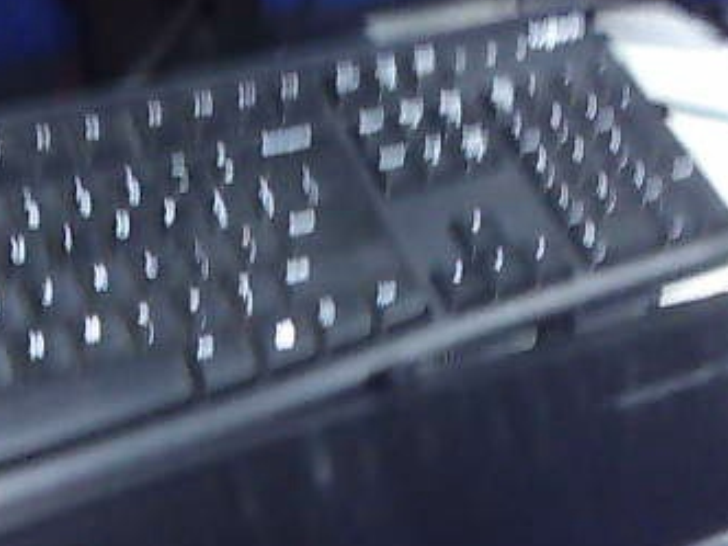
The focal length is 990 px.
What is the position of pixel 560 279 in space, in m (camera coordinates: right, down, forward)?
(0.075, 0.003, 0.391)

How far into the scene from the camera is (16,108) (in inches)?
14.55

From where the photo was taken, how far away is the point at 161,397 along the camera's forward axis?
0.319 metres

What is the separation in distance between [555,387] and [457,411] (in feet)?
0.121

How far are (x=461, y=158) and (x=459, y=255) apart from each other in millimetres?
48

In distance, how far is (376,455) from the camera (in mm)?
310

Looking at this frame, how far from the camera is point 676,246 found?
1.354ft

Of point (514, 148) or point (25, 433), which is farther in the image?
point (514, 148)

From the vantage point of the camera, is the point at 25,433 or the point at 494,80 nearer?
the point at 25,433

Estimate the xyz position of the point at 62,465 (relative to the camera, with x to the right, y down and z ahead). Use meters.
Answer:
(-0.093, 0.060, 0.300)

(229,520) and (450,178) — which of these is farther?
(450,178)

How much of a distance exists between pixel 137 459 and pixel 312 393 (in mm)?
65

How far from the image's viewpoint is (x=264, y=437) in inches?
12.25

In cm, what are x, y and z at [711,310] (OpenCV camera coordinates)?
(12.6, 1.4, 37.8)

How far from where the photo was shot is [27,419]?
0.303m

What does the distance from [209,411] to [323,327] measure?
0.173 feet

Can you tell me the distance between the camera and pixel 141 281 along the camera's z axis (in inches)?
13.44

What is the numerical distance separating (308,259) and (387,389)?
0.182 feet

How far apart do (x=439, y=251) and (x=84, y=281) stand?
134mm

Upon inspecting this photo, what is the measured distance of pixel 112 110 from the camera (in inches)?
14.97

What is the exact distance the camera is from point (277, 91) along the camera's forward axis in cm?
40.6
